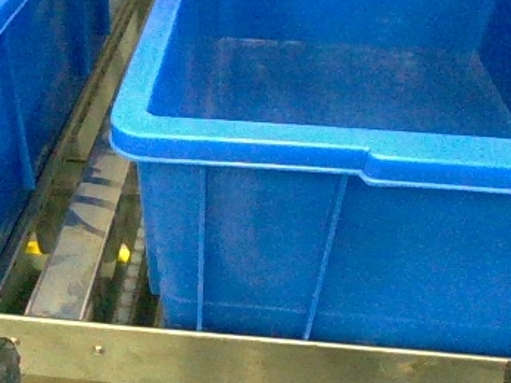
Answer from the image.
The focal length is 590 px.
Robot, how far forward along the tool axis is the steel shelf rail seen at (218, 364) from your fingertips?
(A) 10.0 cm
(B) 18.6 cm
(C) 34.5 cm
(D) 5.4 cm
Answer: B
